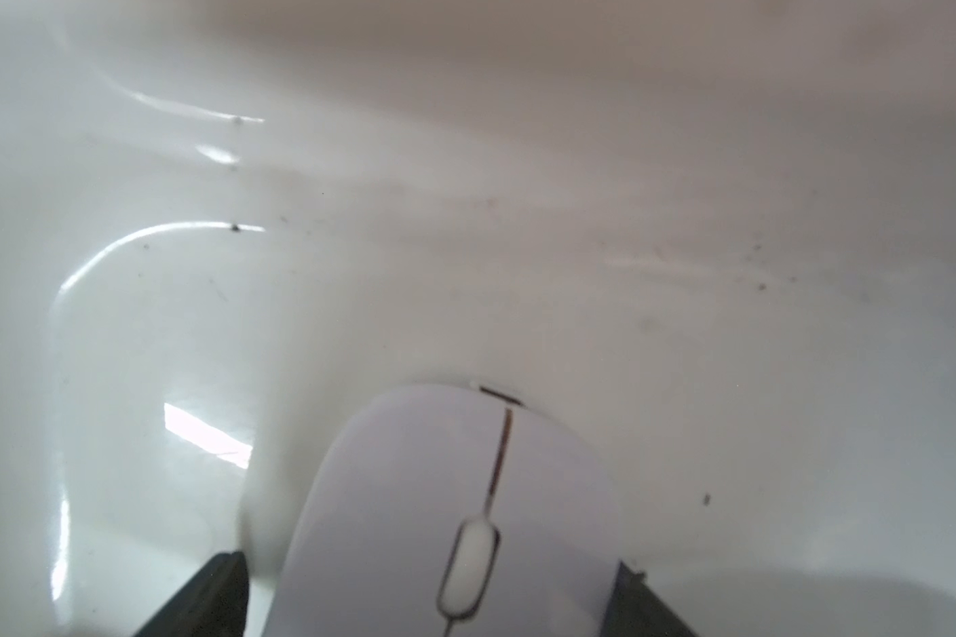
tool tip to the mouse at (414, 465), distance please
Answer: 0.03m
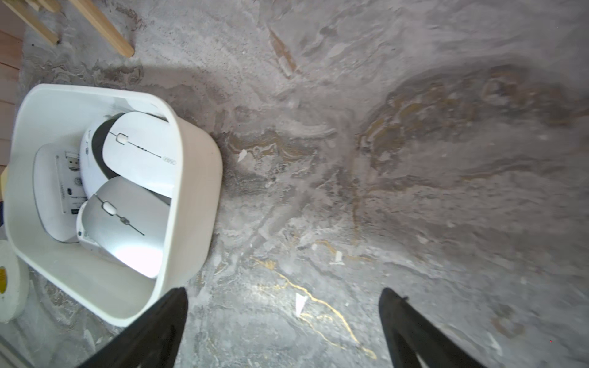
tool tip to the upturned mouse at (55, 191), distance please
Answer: 0.27m
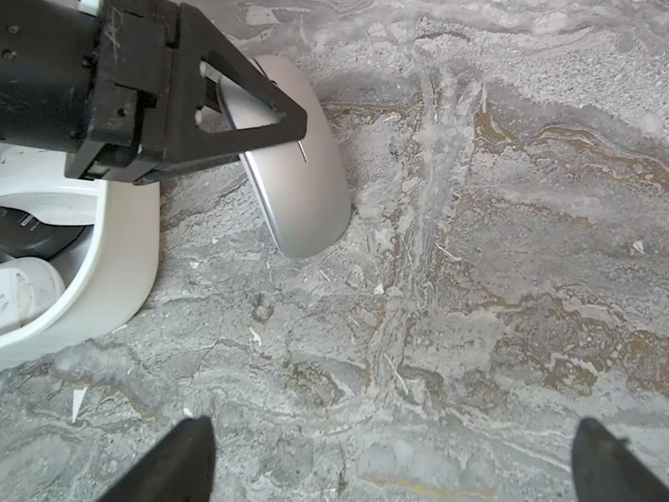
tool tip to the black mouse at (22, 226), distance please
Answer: 0.35m
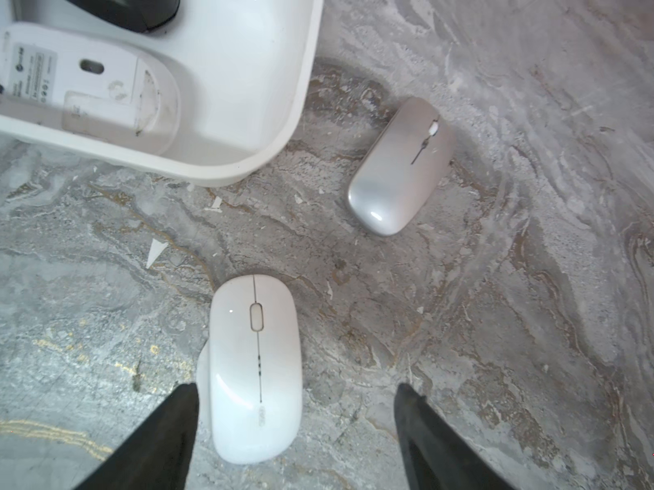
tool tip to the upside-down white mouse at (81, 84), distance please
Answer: 0.18m
